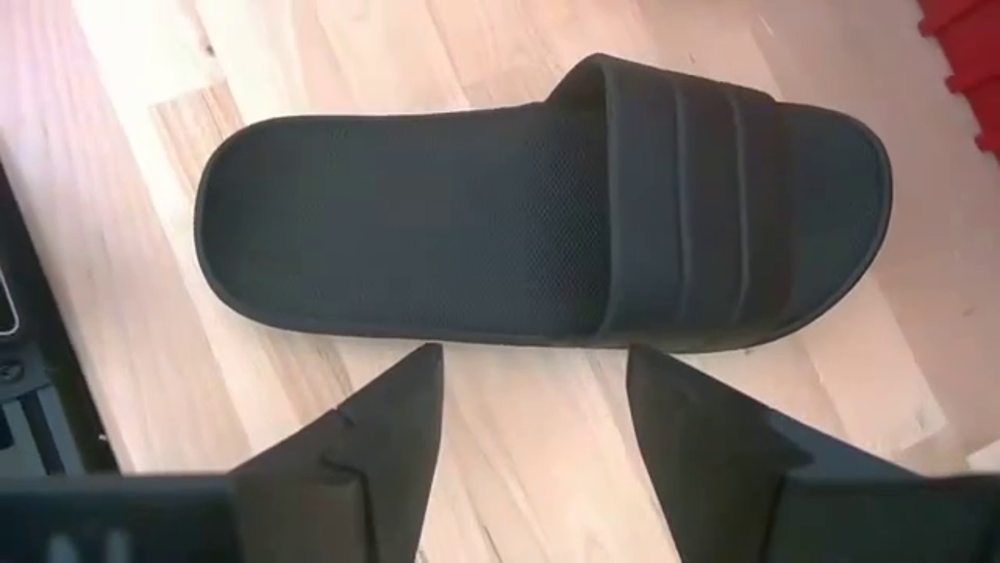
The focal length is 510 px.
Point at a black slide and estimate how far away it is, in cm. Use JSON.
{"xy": [546, 219], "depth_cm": 19.0}
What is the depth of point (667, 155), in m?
0.160
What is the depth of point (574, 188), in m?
0.191
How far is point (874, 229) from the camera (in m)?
0.202
